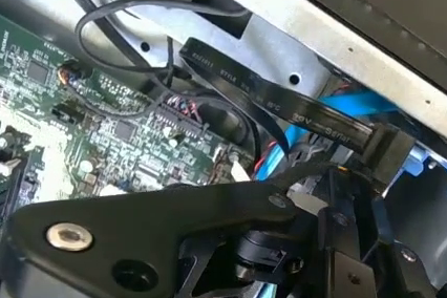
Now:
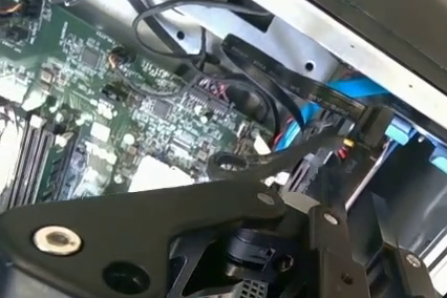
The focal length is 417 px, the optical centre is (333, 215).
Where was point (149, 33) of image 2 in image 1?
[107, 43]
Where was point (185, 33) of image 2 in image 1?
[150, 44]
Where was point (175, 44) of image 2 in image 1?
[138, 57]
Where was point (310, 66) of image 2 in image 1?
[294, 79]
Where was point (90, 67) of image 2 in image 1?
[38, 84]
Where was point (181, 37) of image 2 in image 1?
[145, 49]
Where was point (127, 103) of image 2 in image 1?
[83, 125]
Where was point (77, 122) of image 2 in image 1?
[25, 147]
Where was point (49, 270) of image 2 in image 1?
on the gripper
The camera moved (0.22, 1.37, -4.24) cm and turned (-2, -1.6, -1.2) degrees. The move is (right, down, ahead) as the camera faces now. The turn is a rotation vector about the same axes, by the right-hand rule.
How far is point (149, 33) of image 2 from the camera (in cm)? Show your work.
Match in image 1: (107, 43)
Lens distortion: small
Corrected for the turn = (107, 43) rotated by (2, 1.6, 1.2) degrees = (122, 24)
Disparity in x = 122 - 149 = -27 px
Pixels from centre = 122 - 333 = -211 px
Depth = (focal length × move right - pixels from centre × move ahead) / disparity = (417 × 0.22 - (-211) × (-4.24)) / (-27) = (91.74 - 894.64) / (-27) = -802.9 / (-27) = 29.7 cm
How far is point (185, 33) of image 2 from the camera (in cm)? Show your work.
Match in image 1: (150, 44)
Lens distortion: small
Corrected for the turn = (150, 44) rotated by (2, 1.6, 1.2) degrees = (165, 25)
Disparity in x = 165 - 185 = -20 px
Pixels from centre = 165 - 333 = -168 px
Depth = (focal length × move right - pixels from centre × move ahead) / disparity = (417 × 0.22 - (-168) × (-4.24)) / (-20) = (91.74 - 712.32) / (-20) = -620.58 / (-20) = 31.0 cm
